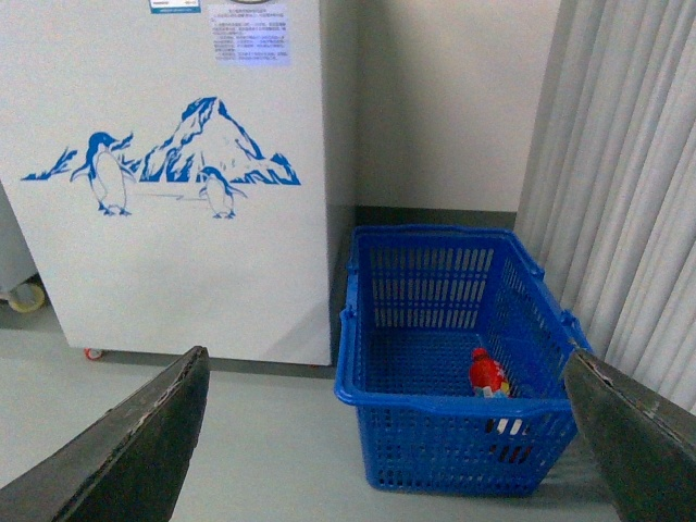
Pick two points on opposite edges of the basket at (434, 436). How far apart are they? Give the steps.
Actual span ≈ 47.0 cm
Edge pixels: (450, 494), (475, 229)
Span in pixels = √((475 - 450)² + (494 - 229)²) = 266 px
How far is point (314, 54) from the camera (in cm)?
54.1
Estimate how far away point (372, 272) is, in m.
0.893
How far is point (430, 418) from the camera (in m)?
0.548
